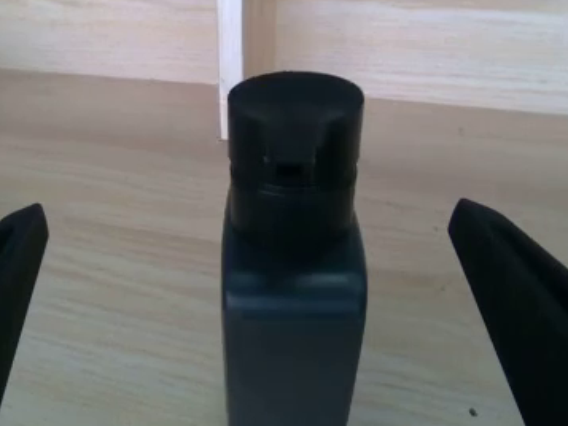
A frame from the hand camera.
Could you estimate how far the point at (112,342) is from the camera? 22.3 cm
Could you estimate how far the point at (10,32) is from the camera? 48.8 cm
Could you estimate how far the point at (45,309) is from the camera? 24.0 cm
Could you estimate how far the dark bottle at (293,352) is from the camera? 12.4 cm
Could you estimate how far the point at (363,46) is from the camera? 42.3 cm
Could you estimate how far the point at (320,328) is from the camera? 12.1 cm
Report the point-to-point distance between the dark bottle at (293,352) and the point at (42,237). 6.4 cm
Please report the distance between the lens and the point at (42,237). 11.0 cm
